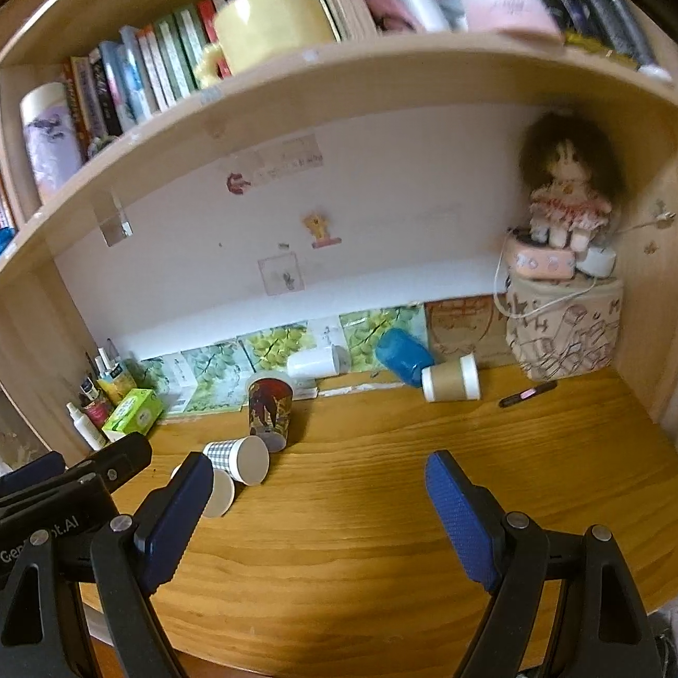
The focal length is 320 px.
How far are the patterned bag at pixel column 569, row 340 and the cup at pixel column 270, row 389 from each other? 0.484 meters.
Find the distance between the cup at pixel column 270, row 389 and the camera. 0.504 meters.
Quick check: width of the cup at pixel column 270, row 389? 0.065 meters.
